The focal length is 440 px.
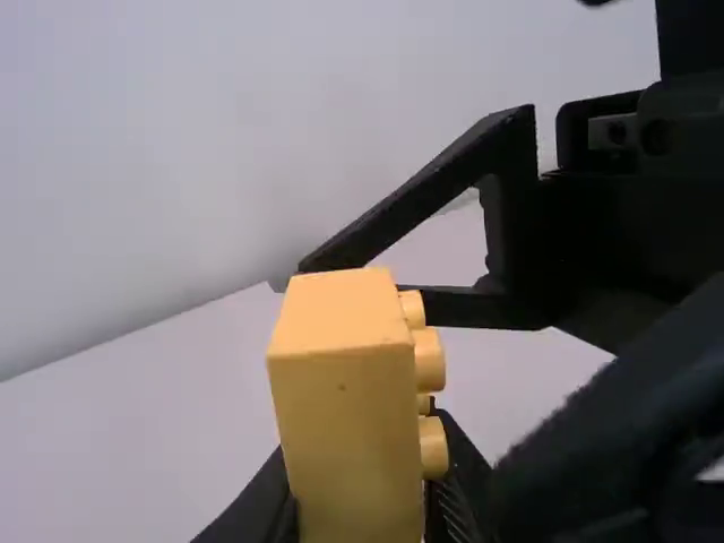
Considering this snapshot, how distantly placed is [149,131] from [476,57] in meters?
0.387

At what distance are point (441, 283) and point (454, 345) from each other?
0.095m

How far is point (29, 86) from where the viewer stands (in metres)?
0.320

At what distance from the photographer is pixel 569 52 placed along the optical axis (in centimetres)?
63.3

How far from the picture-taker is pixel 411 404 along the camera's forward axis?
0.060 metres

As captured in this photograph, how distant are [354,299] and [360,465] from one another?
2.5 centimetres

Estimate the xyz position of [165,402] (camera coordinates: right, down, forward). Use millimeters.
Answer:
(-174, 107, 371)

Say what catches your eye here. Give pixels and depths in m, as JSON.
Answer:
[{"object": "block", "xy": [345, 420], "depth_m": 0.059}]

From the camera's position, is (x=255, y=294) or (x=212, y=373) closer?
(x=212, y=373)

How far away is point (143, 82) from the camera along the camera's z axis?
35.8cm

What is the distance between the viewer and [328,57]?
1.432ft

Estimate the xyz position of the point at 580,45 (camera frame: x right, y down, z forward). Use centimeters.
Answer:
(30.6, -33.6, 63.9)

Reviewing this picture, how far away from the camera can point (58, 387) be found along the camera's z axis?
1.256ft

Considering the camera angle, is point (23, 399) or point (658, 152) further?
point (23, 399)

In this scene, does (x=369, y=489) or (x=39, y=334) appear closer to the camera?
(x=369, y=489)

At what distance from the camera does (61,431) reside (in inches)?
13.72

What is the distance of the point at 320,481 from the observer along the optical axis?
6.1cm

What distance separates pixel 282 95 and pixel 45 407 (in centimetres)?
34.7
